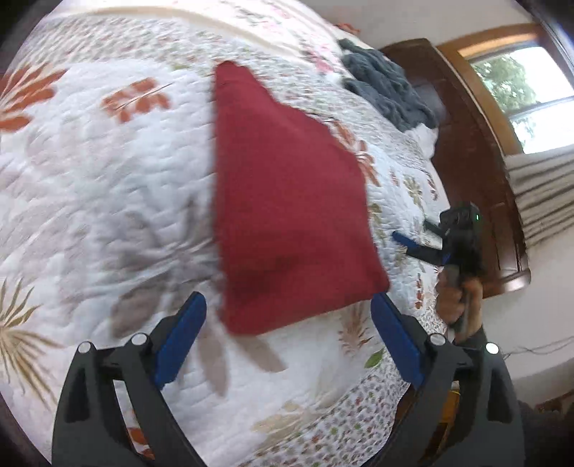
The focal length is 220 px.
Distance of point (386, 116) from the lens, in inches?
Somewhere near 27.8 in.
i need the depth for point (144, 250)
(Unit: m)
Around 0.158 m.
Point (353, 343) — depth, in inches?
11.6 in, roughly.
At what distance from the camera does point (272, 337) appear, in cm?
Close to 22.1 cm.
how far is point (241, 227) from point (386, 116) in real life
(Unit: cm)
Estimated: 80.5 cm.
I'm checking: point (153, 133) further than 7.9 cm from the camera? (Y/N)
Y
